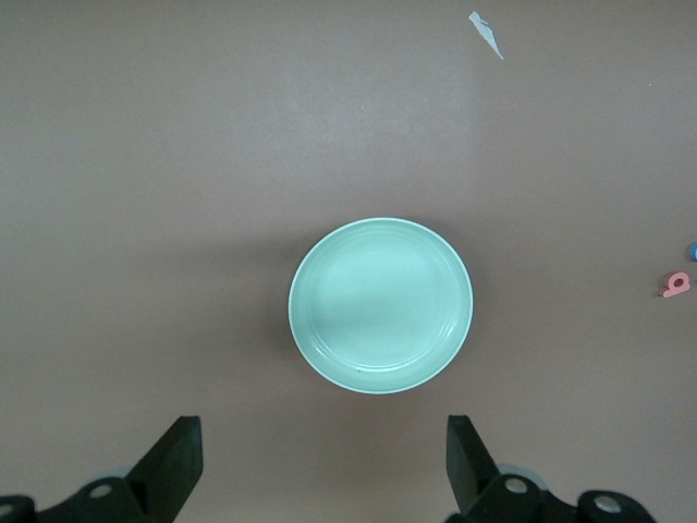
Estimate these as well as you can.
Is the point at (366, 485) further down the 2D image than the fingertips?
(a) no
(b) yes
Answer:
(b) yes
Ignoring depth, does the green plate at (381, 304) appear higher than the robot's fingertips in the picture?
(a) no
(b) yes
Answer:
(b) yes
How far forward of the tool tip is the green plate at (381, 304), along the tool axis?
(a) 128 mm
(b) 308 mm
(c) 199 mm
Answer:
(b) 308 mm
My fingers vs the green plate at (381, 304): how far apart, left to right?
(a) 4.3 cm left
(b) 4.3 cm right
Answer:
(b) 4.3 cm right
